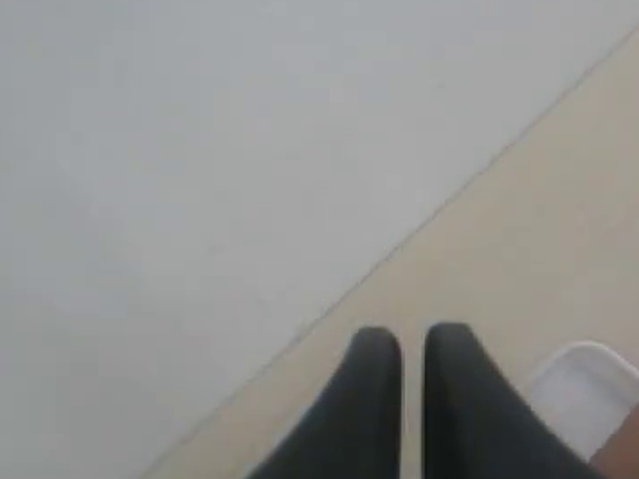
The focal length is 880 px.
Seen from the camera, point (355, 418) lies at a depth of 0.090 metres.
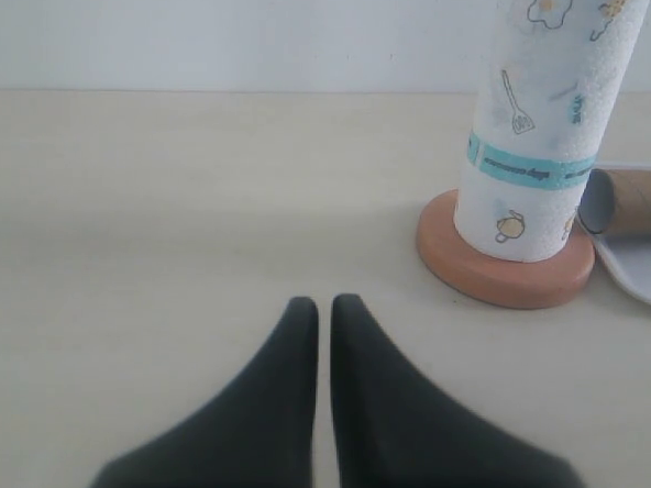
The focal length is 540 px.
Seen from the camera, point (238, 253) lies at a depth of 0.417 metres.
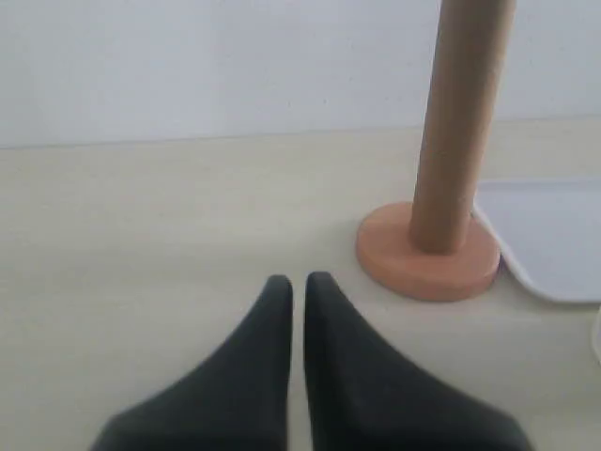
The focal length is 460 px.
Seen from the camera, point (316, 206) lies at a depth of 0.523 metres.
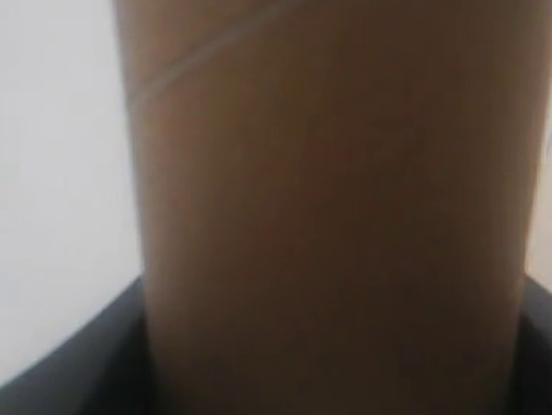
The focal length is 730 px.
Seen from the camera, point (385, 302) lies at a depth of 0.083 metres.
